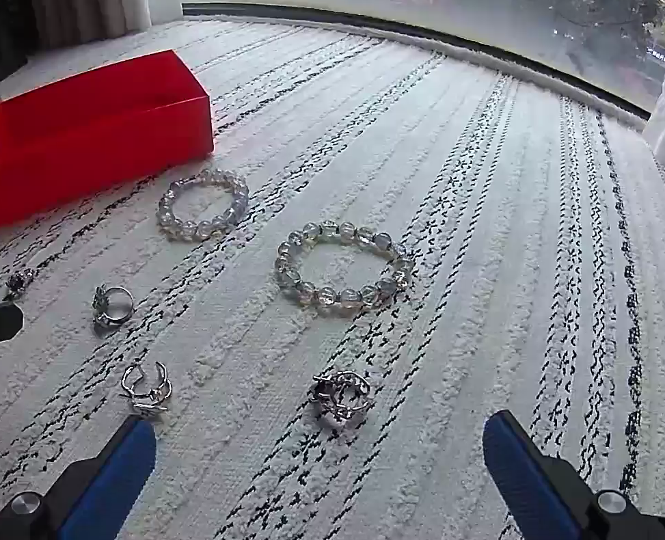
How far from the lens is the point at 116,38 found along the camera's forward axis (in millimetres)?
653

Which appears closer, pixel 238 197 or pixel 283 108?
pixel 238 197

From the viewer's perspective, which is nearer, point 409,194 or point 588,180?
point 409,194

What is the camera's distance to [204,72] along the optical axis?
1.557 ft

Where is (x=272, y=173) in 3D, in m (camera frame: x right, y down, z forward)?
(-0.045, -0.073, 0.308)

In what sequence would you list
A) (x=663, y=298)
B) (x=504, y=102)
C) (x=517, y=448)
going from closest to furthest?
(x=517, y=448) < (x=663, y=298) < (x=504, y=102)

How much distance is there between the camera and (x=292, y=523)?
14.1 cm

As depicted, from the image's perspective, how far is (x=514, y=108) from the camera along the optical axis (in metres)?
0.459

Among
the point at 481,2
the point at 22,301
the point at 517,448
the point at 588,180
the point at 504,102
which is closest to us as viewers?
the point at 517,448

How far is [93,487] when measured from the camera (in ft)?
0.217

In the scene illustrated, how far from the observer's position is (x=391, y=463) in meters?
0.162

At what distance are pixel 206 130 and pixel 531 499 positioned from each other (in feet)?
1.019

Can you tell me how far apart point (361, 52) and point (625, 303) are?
19.21 inches

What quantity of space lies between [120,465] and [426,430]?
0.437 ft

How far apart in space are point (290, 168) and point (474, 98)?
11.23 inches

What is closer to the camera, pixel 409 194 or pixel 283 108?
pixel 409 194

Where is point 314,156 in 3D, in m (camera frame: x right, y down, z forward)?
(-0.014, -0.091, 0.329)

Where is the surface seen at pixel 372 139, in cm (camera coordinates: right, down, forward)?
(3.6, -11.4, 35.5)

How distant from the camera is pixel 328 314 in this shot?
217 mm

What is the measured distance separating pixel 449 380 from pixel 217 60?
0.509m

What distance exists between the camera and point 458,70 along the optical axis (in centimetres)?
53.7

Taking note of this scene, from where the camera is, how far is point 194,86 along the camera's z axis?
31.7 cm

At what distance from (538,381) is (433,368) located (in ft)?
0.194
